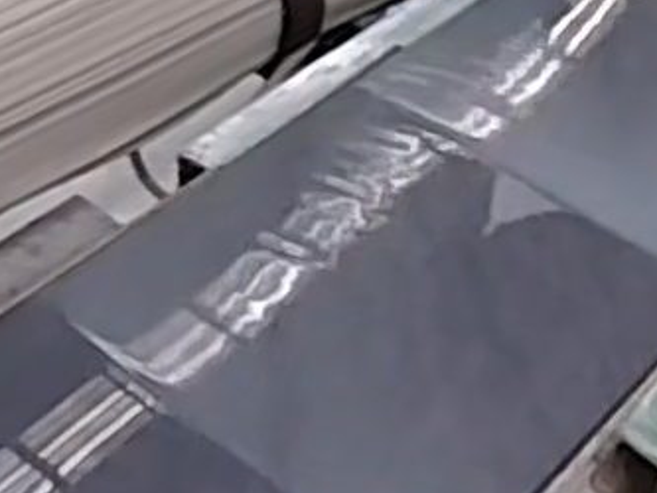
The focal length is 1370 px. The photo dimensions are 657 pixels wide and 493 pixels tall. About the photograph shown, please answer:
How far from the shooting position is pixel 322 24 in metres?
1.272

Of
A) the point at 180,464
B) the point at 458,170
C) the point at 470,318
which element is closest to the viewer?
the point at 180,464

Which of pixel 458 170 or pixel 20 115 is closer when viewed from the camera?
pixel 458 170

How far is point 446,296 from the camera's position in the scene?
87.4 cm

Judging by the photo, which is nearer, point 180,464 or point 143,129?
point 180,464

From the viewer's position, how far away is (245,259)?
0.885 metres

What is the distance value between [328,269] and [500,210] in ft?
0.431

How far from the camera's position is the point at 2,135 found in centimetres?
111.9

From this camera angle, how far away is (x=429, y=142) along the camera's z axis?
97.5cm

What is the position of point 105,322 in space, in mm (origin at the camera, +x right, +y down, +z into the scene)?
(-135, 46, 830)

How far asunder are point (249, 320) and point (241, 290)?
26 mm

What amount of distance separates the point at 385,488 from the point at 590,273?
0.214m

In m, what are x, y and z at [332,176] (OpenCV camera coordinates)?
(0.003, -0.048, 0.943)

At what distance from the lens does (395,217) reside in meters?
0.928

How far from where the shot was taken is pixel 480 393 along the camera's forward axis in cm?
81.2

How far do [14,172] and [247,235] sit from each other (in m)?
0.331

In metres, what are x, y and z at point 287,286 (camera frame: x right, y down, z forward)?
(-0.026, 0.025, 0.871)

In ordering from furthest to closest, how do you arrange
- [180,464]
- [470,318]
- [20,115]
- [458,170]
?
[20,115] → [458,170] → [470,318] → [180,464]

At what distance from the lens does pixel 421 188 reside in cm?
94.7

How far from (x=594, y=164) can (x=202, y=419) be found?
34.9 cm

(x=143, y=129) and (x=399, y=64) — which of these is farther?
(x=143, y=129)

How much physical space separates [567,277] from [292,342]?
0.597 ft

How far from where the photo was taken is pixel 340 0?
125.6 cm
